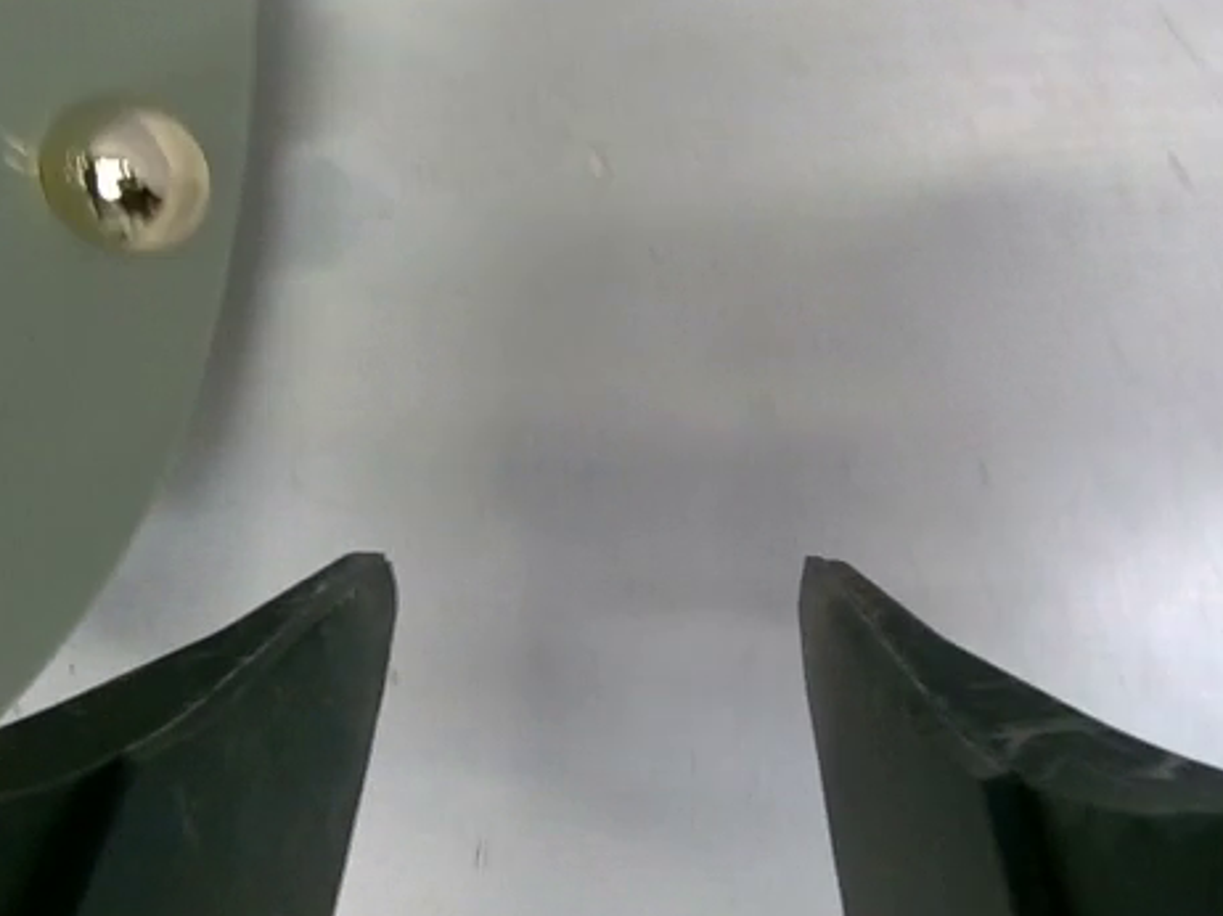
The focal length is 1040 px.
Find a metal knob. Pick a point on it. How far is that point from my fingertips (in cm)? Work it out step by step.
Where the fingertips would meet: pixel (591, 580), depth ≈ 14.9 cm
Metal knob: pixel (123, 173), depth ≈ 15.0 cm
Forward = object depth − fingertip depth = 15.0 − 14.9 = 0.1 cm
Right of the fingertips ≈ -6.8 cm
Down from the fingertips ≈ -5.9 cm
Total distance = √(forward² + right² + down²) = √(0.1² + (-6.8)² + (-5.9)²) = 9.0 cm
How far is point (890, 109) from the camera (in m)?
0.176
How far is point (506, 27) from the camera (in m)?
0.193
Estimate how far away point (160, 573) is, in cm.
24.5
